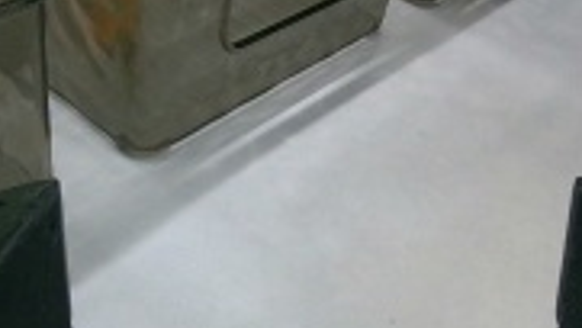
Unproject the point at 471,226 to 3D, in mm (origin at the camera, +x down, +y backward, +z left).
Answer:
(21, -240, -61)

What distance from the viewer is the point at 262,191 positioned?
0.770 feet

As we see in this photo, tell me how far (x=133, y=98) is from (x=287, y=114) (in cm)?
6.9

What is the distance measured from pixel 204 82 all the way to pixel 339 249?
0.072 m

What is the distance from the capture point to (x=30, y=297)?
82 mm

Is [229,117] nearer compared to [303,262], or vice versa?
[303,262]

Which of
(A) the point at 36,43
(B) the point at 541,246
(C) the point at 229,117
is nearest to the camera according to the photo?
(A) the point at 36,43

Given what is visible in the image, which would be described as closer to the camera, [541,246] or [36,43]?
[36,43]

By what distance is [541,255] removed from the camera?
235mm

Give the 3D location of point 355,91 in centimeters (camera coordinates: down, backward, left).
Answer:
(-2.9, -28.8, -2.6)

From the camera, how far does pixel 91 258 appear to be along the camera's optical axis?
0.662 ft

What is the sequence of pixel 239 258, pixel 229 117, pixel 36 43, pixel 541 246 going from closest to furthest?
pixel 36 43, pixel 239 258, pixel 541 246, pixel 229 117

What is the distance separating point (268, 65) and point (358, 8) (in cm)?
5.7

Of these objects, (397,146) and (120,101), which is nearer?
(120,101)

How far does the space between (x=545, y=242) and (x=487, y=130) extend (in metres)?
0.059

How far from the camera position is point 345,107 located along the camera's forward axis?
0.279 metres

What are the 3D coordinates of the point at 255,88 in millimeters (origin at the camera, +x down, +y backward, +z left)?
(-29, -266, 14)

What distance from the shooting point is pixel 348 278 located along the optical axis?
8.41 inches

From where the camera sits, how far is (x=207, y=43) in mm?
224

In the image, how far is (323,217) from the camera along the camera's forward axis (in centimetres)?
23.1

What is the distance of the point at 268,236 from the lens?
0.723ft

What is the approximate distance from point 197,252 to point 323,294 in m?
0.040
